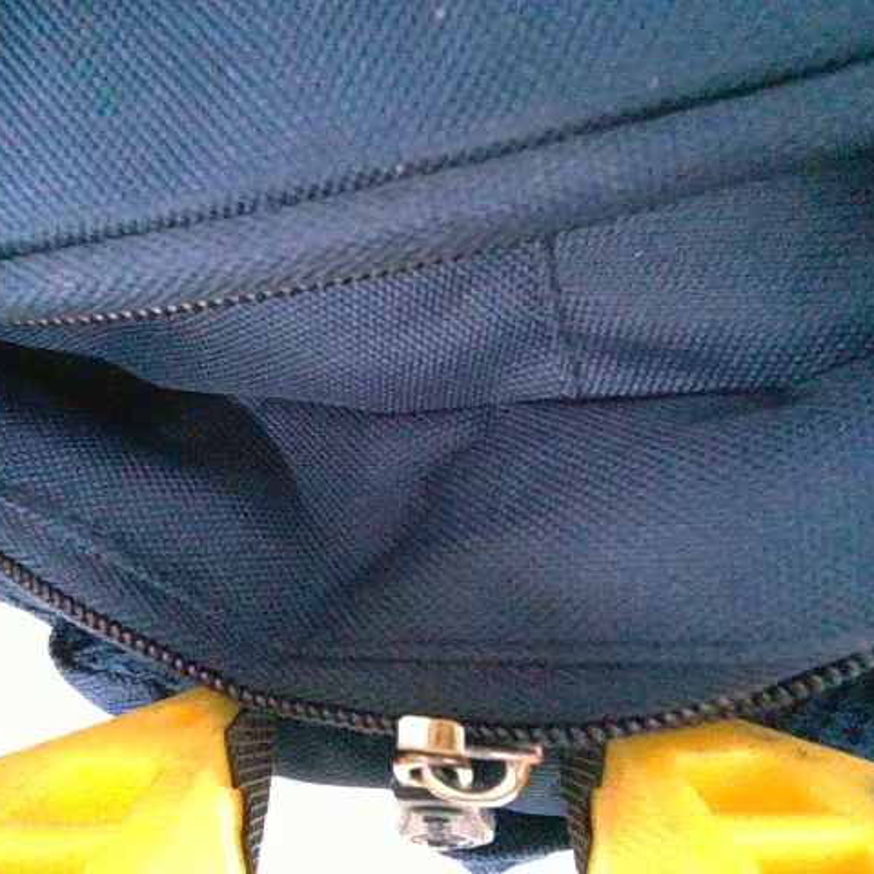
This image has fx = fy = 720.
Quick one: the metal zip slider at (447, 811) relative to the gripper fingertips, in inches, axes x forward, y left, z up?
(-0.4, -0.1, -0.3)

